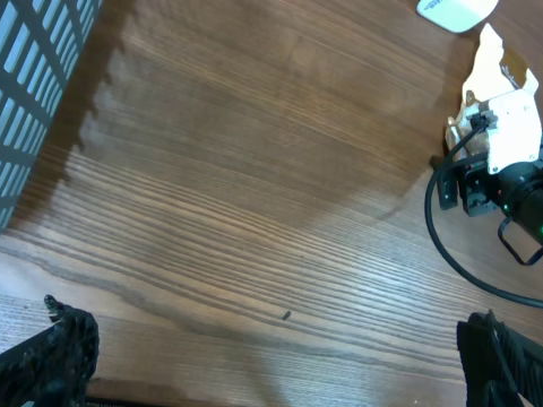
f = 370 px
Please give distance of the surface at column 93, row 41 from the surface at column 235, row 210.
228 mm

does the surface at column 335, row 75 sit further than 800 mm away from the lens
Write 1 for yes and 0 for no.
0

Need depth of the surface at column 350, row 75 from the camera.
467 mm

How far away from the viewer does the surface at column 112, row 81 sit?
382 mm

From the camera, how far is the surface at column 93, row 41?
375 mm

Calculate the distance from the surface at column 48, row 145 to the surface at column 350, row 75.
353 mm

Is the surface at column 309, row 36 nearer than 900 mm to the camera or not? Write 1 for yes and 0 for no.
1

